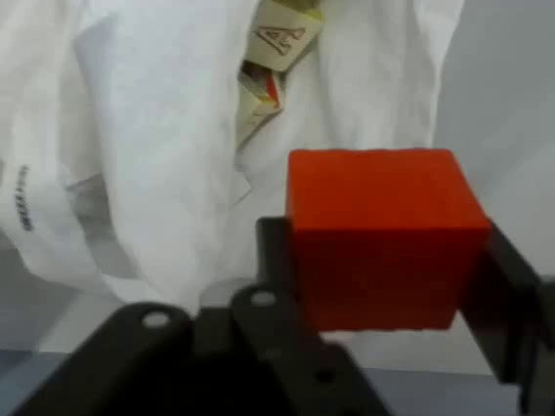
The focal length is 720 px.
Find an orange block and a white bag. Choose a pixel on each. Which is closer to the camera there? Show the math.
Orange block: pixel (383, 209), depth: about 15.1 cm
White bag: pixel (101, 92), depth: about 21.0 cm
Depths: 15.1 < 21.0
Closer to the camera: orange block
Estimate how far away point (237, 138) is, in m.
0.315
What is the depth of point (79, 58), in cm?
21.1
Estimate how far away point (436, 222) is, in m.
0.148
